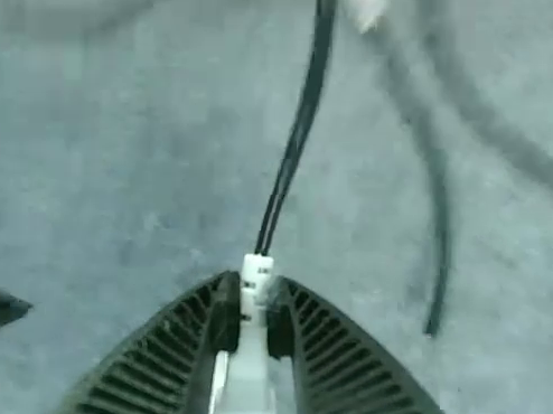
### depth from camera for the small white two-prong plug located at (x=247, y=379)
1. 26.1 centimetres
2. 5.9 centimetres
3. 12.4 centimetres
3. 12.4 centimetres

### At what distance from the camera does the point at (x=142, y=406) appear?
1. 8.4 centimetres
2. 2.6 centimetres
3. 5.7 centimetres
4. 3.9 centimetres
1. 8.4 centimetres

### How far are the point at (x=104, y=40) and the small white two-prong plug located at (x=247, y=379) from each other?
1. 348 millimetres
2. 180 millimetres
2. 180 millimetres

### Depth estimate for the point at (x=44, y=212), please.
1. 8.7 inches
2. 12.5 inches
1. 8.7 inches

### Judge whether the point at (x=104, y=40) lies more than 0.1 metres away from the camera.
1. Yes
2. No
1. Yes

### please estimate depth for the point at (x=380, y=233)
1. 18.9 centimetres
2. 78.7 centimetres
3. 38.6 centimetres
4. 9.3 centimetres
1. 18.9 centimetres

